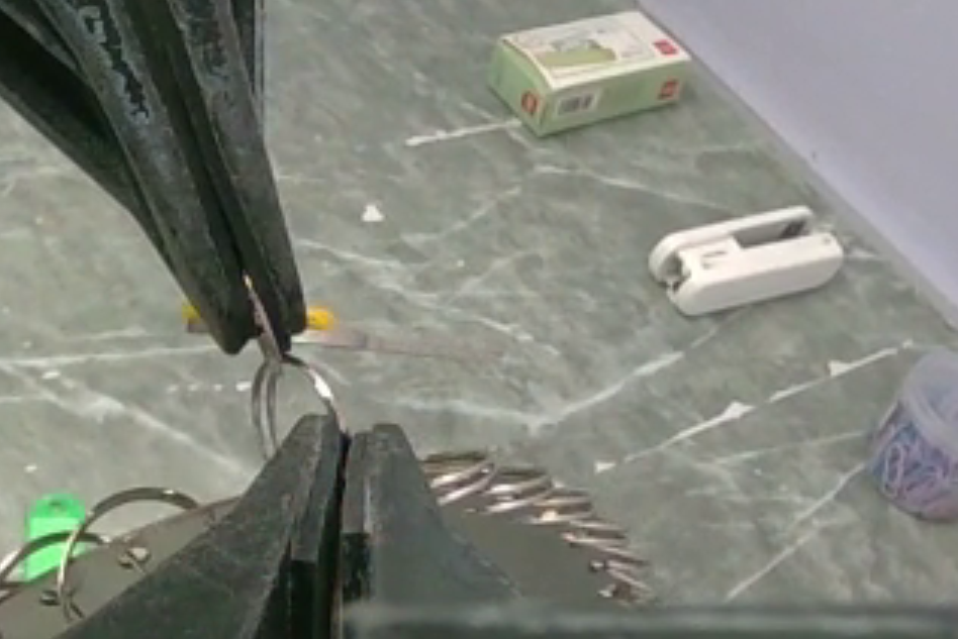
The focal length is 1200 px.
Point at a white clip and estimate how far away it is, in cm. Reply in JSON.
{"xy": [747, 261], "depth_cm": 60.9}
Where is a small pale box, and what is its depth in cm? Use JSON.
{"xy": [589, 71], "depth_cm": 68.9}
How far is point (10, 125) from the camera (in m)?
0.618
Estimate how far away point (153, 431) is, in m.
0.505
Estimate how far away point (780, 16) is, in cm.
74.1
